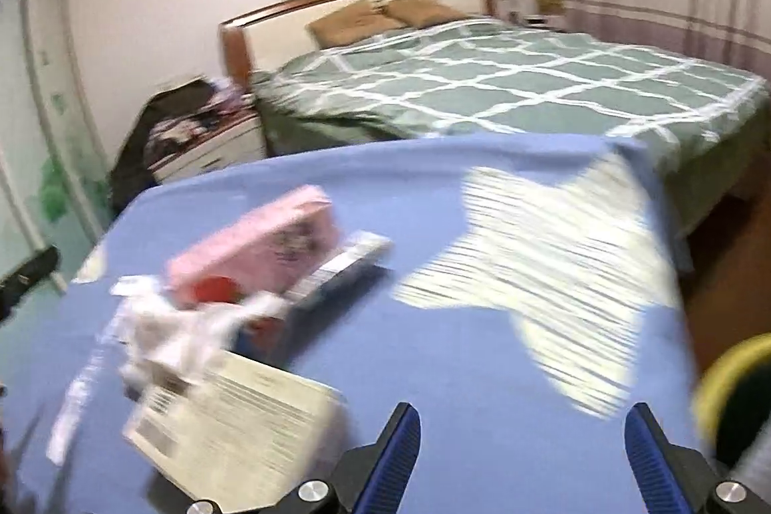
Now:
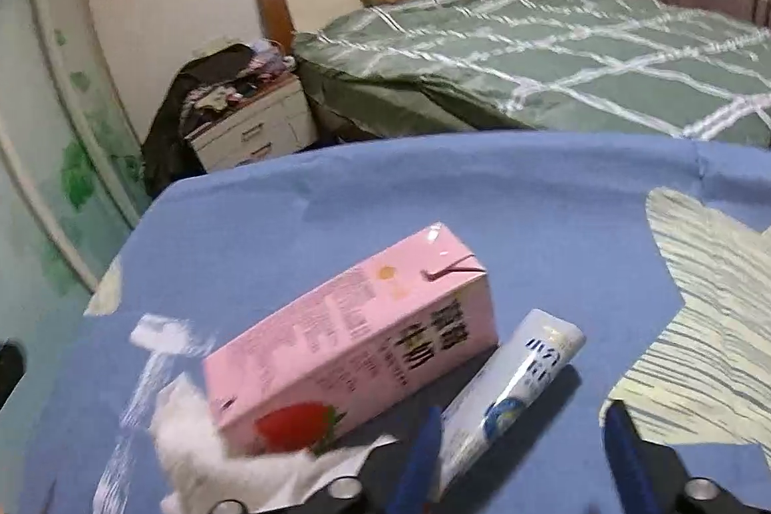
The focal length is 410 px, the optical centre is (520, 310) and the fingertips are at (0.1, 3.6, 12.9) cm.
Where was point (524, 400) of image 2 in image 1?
[342, 273]
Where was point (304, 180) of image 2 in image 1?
[241, 181]
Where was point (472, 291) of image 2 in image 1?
[322, 216]
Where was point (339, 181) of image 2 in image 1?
[265, 180]
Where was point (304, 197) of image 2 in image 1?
[241, 192]
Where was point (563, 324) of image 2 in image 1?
[377, 237]
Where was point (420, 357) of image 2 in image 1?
[291, 255]
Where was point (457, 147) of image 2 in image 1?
[343, 152]
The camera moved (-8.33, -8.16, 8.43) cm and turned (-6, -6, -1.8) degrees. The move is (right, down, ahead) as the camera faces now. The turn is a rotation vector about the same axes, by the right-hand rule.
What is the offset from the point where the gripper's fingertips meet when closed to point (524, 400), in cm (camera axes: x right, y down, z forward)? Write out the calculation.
In image 1: (342, 273)
Lens distortion: small
With the camera's turn undone = (342, 273) rotated by (6, 6, 1.8) degrees = (391, 227)
Shift in y = 227 - 400 = -173 px
Pixels from centre = 227 - 310 = -83 px
Depth = (focal length * move down - pixels from centre * move ahead) / shift = (410 * (-8.16) - (-83) * 8.43) / (-173) = (-3345.6 - (-699.69)) / (-173) = -2645.91 / (-173) = 15.3 cm
Right of the camera = (x - centre x) * depth / focal length = (524 - 520) * 15.3 / 410 = 0.1 cm
Down from the camera = (y - centre y) * depth / focal length = (400 - 310) * 15.3 / 410 = 3.4 cm
From the fingertips = (right, down, depth) - fingertips = (0.1, 3.4, 15.3) - (0.1, 3.6, 12.9) = (0.0, -0.2, 2.4) cm
Would closing now pinch that exact spot? no
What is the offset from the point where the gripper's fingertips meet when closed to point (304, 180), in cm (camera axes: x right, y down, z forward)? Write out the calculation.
In image 1: (241, 181)
Lens distortion: too large to triangulate
Depth by eye: about 27.2 cm
Right of the camera: about -16.7 cm
Down from the camera: about -10.0 cm
From the fingertips = (right, down, depth) - fingertips = (-16.7, -10.0, 27.2) - (0.1, 3.6, 12.9) = (-16.8, -13.6, 14.3) cm
Would closing now pinch that exact spot? no
